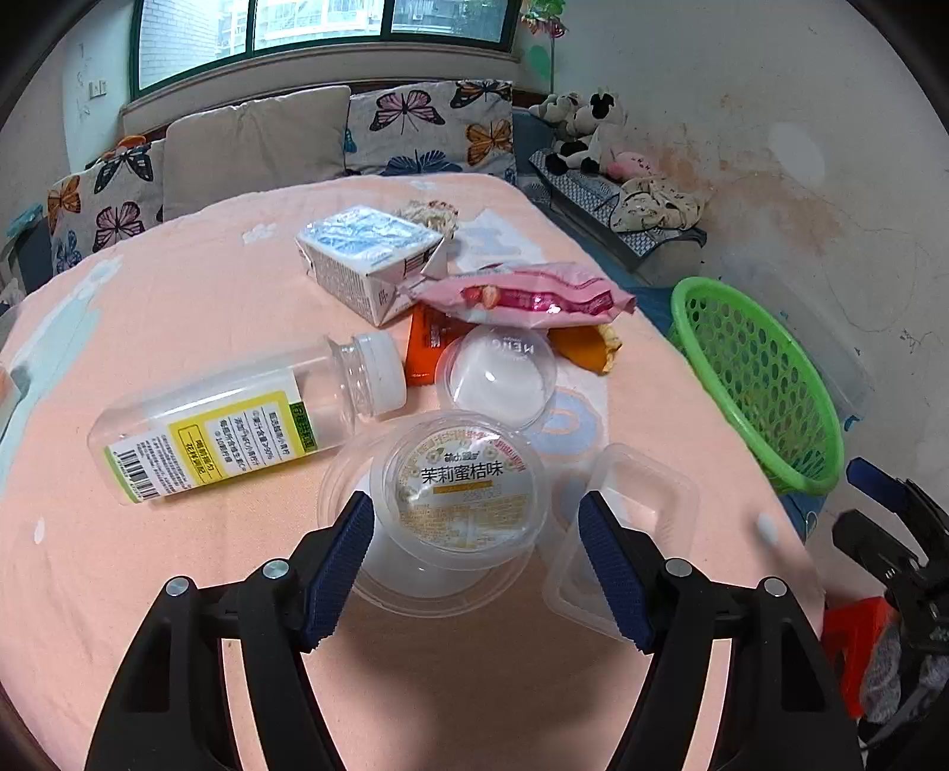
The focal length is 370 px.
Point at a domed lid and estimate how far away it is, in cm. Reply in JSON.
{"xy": [495, 370], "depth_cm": 19.9}
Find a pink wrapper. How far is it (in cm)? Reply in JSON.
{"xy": [522, 293], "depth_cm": 17.3}
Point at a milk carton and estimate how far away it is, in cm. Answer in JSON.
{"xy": [368, 261], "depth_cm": 20.0}
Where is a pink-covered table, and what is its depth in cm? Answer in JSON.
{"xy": [177, 309], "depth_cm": 22.7}
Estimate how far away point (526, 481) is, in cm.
12.5
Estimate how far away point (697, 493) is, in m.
0.187
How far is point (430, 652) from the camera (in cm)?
12.4
